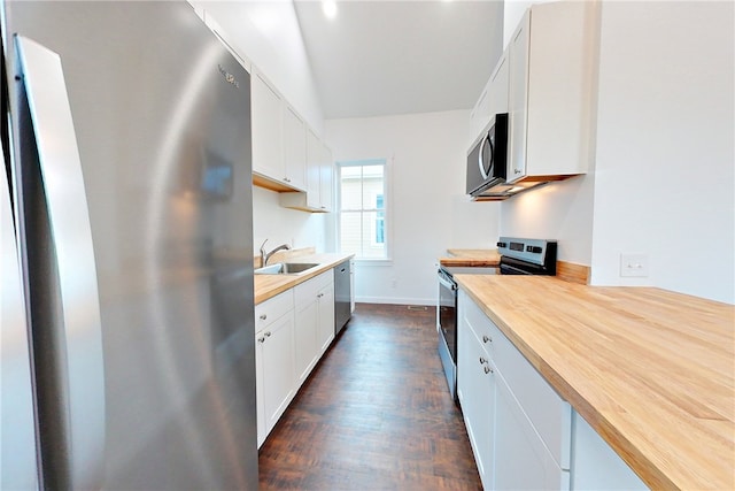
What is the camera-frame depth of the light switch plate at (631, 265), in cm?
130.2
